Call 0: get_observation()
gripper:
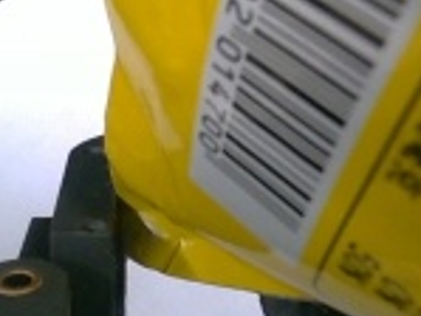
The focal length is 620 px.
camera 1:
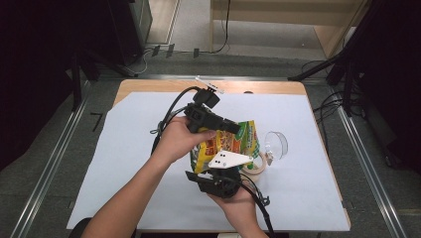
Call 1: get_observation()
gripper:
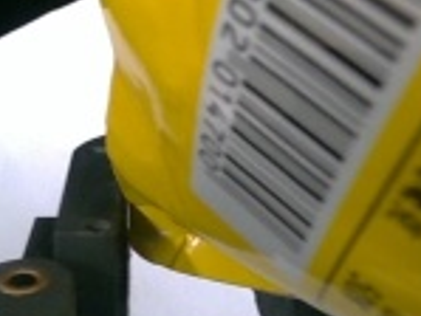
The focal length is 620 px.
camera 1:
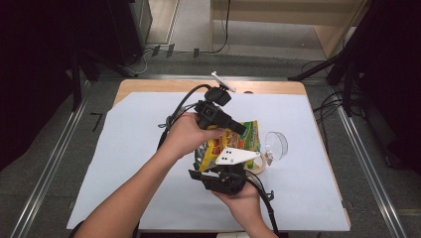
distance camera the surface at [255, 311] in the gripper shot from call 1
0.242 meters.
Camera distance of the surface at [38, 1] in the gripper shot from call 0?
0.409 meters.
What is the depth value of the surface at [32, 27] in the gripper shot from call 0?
0.389 meters.
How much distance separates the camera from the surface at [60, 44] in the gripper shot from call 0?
0.372 meters.
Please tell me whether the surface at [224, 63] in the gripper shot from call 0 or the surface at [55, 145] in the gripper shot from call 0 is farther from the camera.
The surface at [55, 145] in the gripper shot from call 0.
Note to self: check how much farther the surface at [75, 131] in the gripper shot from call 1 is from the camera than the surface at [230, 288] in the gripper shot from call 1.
0.087 meters.
